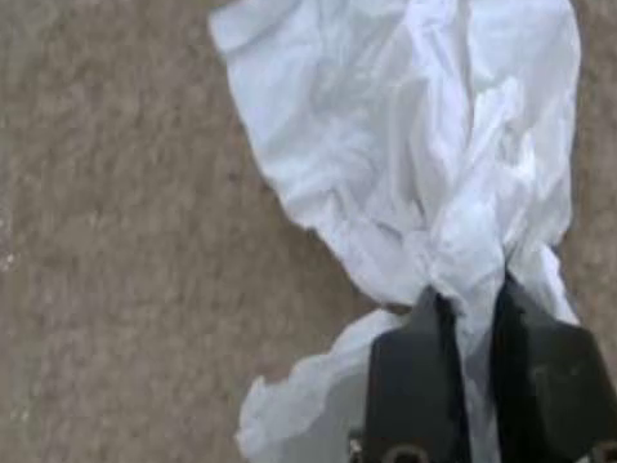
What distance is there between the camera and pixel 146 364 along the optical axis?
152 mm

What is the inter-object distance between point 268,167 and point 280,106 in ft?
0.034

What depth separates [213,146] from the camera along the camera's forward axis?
0.161 metres

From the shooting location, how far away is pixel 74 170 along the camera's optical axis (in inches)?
6.66

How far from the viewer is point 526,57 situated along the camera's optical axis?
13.3cm

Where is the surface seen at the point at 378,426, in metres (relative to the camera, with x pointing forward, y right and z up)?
(0.092, 0.010, -0.022)

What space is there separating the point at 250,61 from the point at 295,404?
0.058 metres

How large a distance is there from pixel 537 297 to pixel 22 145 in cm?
13.1

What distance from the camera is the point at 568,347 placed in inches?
3.84

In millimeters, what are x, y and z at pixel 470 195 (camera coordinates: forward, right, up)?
(124, 33, 6)

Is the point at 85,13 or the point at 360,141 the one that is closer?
the point at 360,141

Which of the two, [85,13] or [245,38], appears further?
[85,13]

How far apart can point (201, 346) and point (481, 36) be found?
0.267 feet

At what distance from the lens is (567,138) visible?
0.130m

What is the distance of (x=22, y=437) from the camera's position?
157 millimetres

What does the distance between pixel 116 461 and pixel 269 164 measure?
62 mm

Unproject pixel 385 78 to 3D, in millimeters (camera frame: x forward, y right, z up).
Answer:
(136, 17, 24)

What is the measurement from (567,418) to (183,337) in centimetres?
9.2

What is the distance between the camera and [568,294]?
5.25 inches

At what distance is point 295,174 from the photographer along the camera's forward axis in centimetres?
14.2
